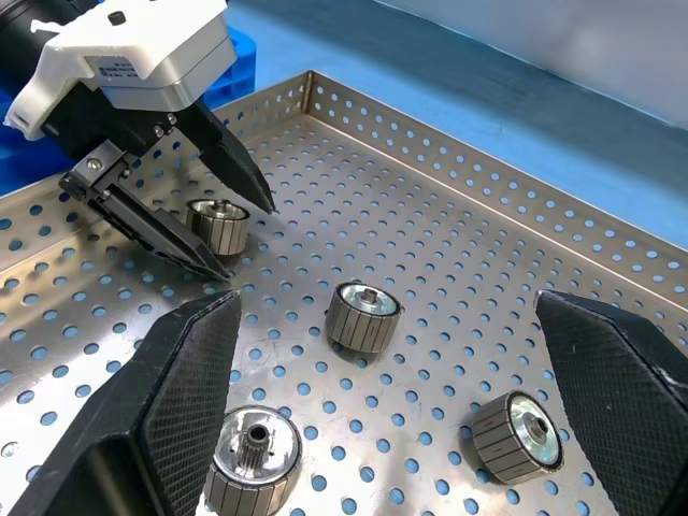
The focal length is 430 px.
Ranking the spot at <288, 231> and the spot at <649, 127> by distance from the camera, which comes out farther?
spot at <649, 127>
Estimate depth: the spot at <525, 128>. Measure in millimetres. A rough figure will do. Digits only.
445
the camera and the spot at <349, 501> more than 100 mm apart?
Yes.
Next, the distance between the spot at <608, 231> and the spot at <349, 501>. Measure in millimetres. A rough figure will do. Digits only.
260
